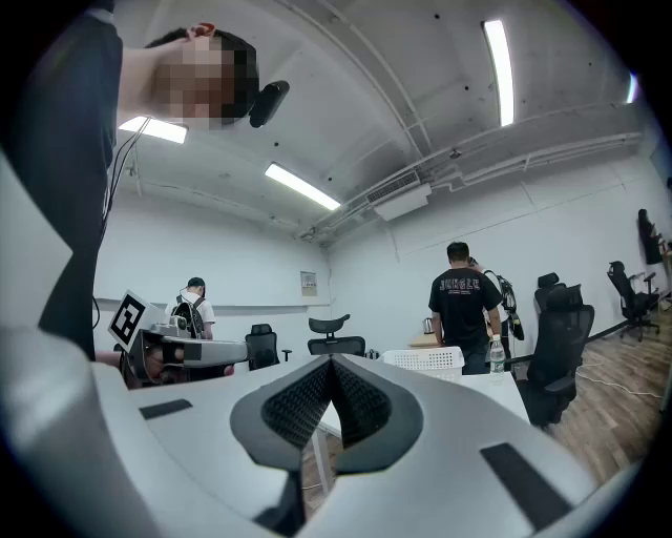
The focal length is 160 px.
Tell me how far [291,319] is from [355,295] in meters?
1.50

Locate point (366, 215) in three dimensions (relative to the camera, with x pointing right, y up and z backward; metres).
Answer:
(0.790, 1.393, -3.458)

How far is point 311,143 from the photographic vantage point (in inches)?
73.70

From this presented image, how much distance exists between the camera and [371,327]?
3226mm

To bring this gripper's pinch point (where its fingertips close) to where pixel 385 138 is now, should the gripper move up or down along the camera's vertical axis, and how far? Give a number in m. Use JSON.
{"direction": "up", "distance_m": 1.924}

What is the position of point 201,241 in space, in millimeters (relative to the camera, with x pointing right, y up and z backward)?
(-2145, 586, -2139)

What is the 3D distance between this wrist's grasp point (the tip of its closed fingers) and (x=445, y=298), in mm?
1301

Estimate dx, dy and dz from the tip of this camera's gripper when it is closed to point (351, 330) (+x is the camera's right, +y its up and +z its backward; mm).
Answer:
(439, -1177, -3428)

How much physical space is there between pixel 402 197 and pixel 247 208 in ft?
8.60

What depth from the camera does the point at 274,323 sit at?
9.367 ft

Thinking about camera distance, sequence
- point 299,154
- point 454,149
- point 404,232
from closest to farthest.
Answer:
point 454,149 → point 299,154 → point 404,232

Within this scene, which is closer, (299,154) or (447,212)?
(299,154)

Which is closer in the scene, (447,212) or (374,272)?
(447,212)

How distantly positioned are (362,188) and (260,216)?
2090 millimetres

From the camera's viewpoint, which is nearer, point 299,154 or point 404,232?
point 299,154

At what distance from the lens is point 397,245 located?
3.04 m

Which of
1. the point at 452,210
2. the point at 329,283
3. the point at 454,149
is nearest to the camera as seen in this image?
the point at 454,149

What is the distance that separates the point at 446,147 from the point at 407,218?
5.090ft

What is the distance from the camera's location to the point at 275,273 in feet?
10.06

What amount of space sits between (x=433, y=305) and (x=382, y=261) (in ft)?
7.00

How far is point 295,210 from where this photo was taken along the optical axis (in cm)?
314.6

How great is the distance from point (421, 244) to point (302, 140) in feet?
8.58

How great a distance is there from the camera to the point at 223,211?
2495 millimetres

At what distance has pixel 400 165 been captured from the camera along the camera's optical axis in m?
2.35

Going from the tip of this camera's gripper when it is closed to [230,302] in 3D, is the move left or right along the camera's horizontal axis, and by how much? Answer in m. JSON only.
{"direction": "left", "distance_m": 1.643}

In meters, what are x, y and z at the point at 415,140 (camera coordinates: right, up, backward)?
(1.309, 2.159, -1.890)

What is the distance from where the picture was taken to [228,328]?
7.306 ft
